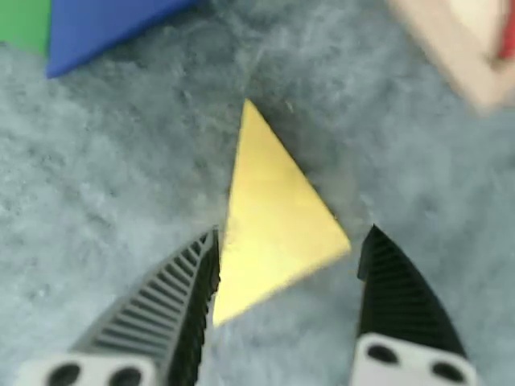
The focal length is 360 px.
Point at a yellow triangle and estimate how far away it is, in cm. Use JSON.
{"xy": [283, 235], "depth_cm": 14.9}
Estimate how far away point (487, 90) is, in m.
0.120
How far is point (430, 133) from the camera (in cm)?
13.5
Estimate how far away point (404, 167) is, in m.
0.140
